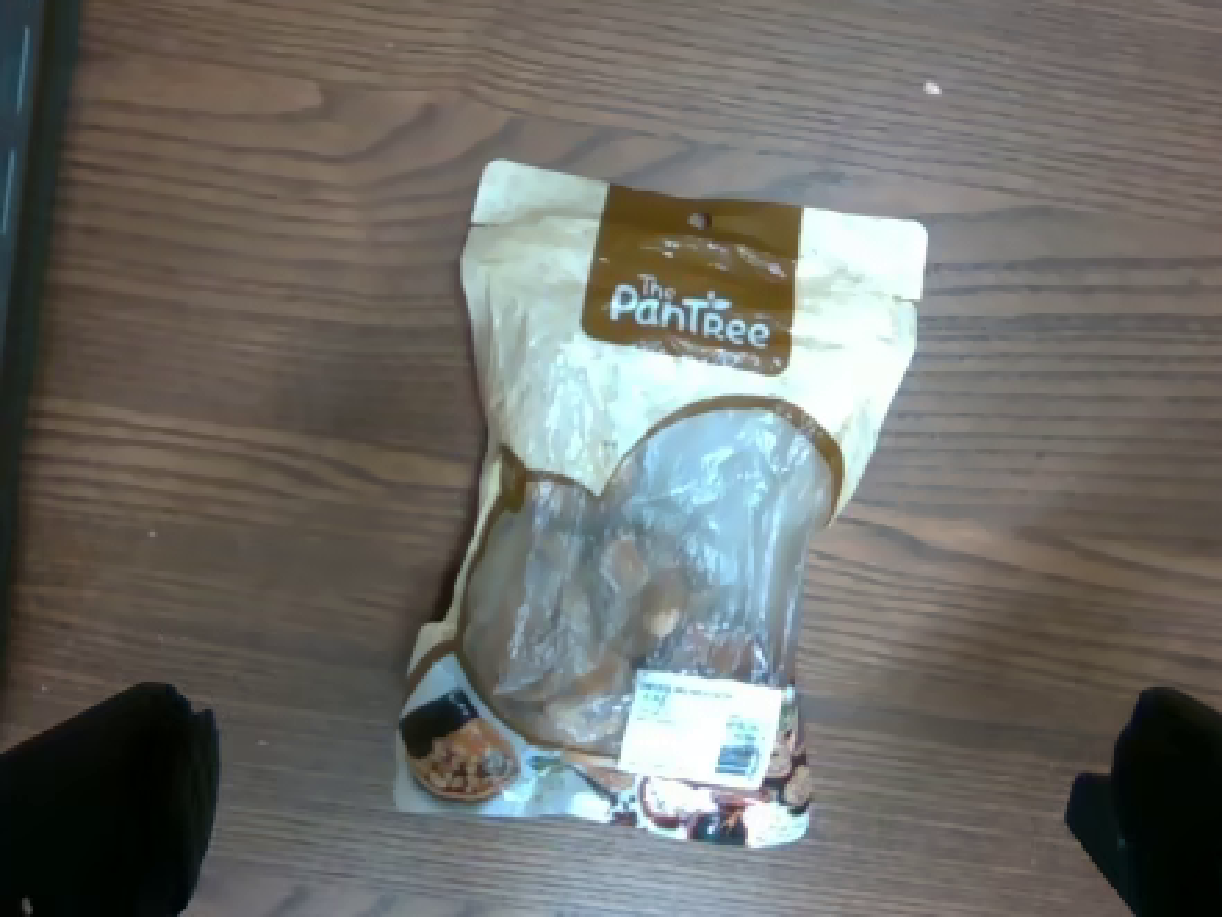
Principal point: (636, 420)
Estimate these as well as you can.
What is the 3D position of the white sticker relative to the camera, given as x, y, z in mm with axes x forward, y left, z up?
(296, -22, -102)

